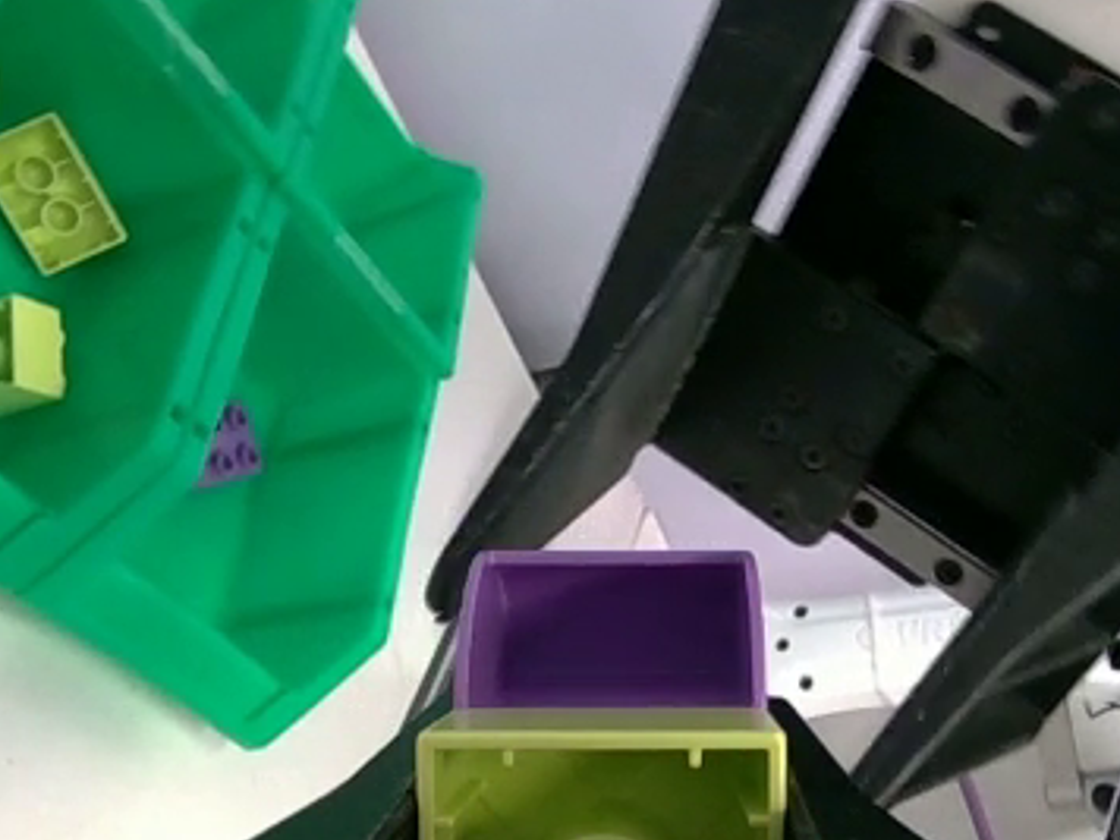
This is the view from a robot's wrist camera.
1. For a narrow frame that holds only half the photo, left or right, which half should go in so the yellow-green lego located at 51,196 is included?
left
2. Tap the purple lego located at 561,627 on its side farthest from the yellow-green lego located at 51,196. Does it scoot left or right as the camera sees it?
left
3. Printing this photo line by line beginning at the top, would the yellow-green lego located at 51,196 start printing earlier than the purple lego located at 561,627?
yes
